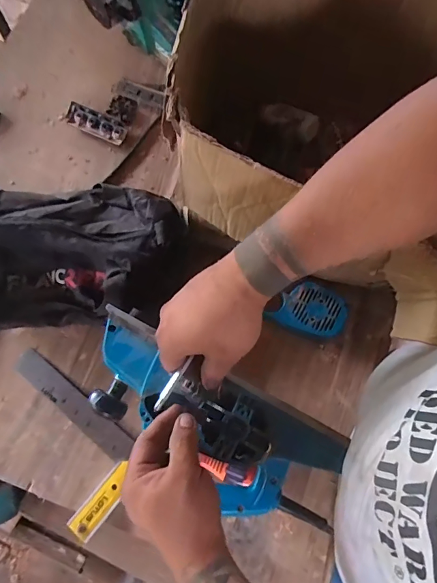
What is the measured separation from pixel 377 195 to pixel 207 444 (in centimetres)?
30.5

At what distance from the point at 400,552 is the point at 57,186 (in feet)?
2.31

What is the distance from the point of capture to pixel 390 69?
629 millimetres

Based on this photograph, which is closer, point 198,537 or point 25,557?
point 198,537

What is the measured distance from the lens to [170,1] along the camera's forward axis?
0.69 metres

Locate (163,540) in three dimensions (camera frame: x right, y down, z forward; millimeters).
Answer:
(-47, 212, 324)

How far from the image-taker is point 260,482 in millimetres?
450

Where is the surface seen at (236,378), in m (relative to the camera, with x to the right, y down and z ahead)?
(0.021, 0.102, 0.450)

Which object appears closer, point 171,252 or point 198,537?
point 198,537

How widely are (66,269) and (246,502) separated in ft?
1.34

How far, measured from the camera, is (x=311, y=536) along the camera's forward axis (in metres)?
0.53

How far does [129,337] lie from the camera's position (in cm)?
47.4

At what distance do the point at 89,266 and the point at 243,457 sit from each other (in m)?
0.36

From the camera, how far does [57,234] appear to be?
56.2 cm

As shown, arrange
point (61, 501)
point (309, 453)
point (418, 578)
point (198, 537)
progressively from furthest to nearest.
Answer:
point (61, 501) → point (309, 453) → point (198, 537) → point (418, 578)

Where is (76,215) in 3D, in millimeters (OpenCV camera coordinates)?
(-216, -115, 611)

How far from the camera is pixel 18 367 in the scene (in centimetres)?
60.5

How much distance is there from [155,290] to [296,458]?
0.963 feet

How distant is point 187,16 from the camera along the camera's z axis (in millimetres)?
451

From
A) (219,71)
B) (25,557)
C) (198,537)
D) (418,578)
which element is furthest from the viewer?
(25,557)

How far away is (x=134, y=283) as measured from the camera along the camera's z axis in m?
0.56

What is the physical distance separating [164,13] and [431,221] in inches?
26.26

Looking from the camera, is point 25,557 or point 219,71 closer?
point 219,71
